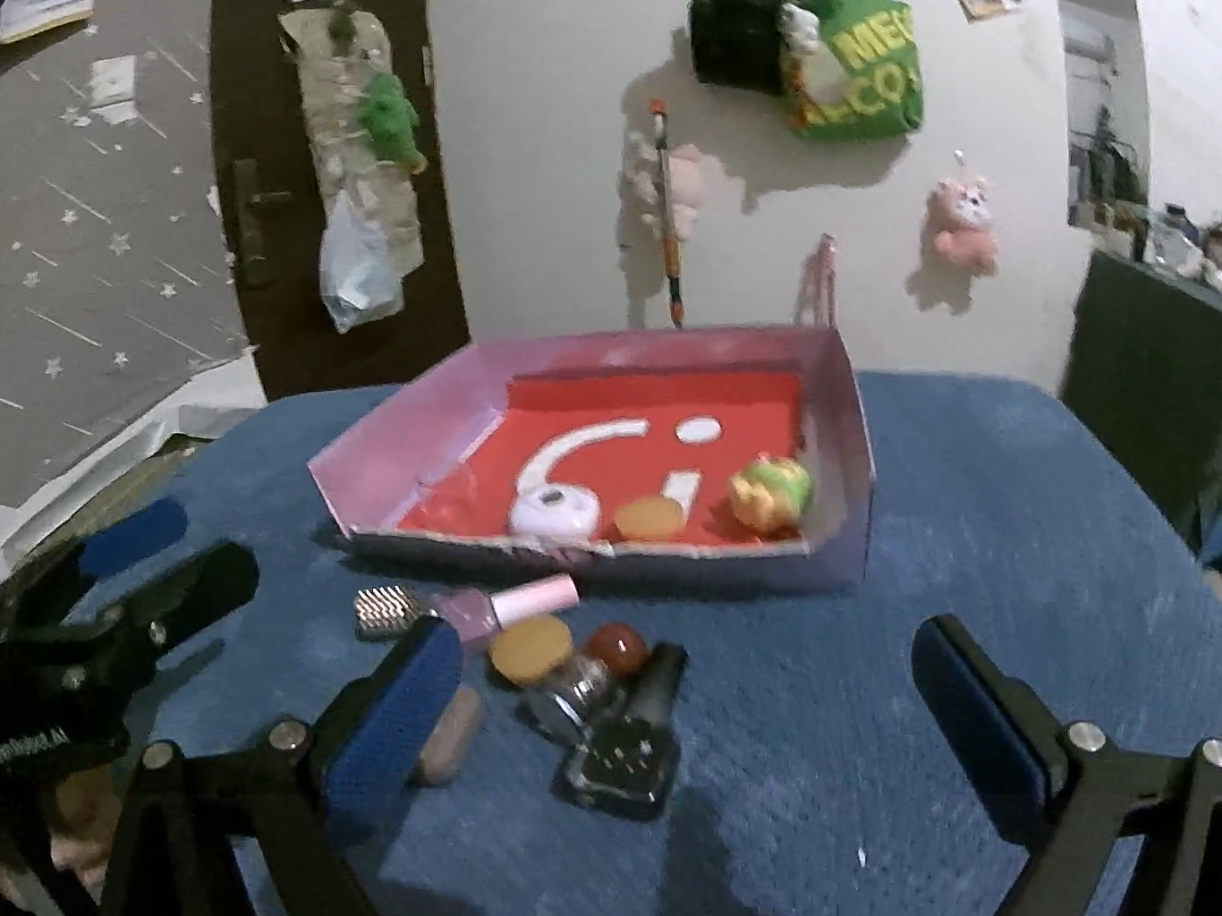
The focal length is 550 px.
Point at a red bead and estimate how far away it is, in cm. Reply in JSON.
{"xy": [619, 645], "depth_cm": 21.5}
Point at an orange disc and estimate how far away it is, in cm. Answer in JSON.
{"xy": [650, 518], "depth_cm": 29.5}
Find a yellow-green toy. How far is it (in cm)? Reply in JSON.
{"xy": [771, 493], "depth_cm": 28.2}
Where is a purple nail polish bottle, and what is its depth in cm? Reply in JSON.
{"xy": [505, 607], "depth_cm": 24.5}
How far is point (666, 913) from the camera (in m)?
0.132
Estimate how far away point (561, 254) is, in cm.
143.1
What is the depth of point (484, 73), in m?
1.170
